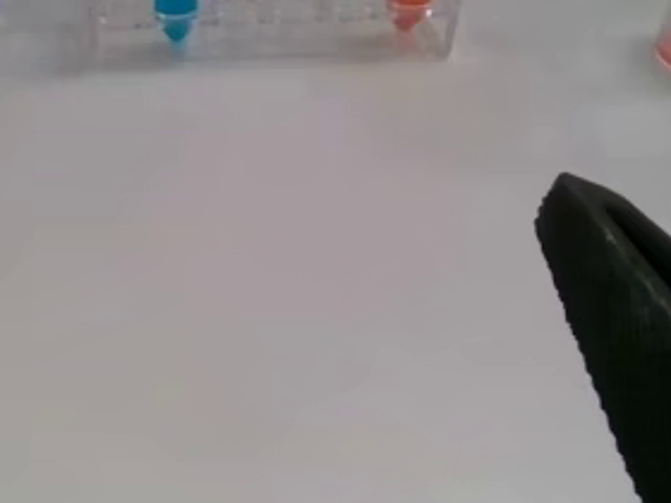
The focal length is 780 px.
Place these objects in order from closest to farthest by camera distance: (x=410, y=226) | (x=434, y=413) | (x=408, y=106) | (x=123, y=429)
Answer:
(x=123, y=429), (x=434, y=413), (x=410, y=226), (x=408, y=106)

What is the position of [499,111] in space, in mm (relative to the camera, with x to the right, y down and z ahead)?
(91, -81, 470)

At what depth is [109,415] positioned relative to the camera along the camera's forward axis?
287 millimetres

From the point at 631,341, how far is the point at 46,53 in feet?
1.51

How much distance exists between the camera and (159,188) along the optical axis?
389 millimetres

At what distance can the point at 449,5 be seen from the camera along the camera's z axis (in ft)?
1.61

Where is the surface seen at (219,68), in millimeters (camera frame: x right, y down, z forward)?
(-73, -115, 481)

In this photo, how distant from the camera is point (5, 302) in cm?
32.0

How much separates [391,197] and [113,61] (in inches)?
8.18

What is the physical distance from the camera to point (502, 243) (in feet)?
1.26

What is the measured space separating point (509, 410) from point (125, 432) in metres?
0.14

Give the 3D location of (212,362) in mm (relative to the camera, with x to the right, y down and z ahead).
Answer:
(-50, 45, 312)

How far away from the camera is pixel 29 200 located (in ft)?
1.22

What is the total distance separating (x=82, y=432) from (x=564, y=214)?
0.710 feet

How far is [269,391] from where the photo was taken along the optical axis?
0.30 meters

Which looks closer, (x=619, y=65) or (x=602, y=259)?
(x=602, y=259)

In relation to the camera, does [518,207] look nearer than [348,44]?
Yes

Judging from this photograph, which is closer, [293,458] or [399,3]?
[293,458]

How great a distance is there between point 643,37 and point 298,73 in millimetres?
234

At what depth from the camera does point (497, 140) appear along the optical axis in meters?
0.45

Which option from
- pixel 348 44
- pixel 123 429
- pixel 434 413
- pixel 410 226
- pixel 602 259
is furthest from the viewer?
pixel 348 44

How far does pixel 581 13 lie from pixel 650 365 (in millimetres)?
524

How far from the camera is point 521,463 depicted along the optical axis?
0.973 ft
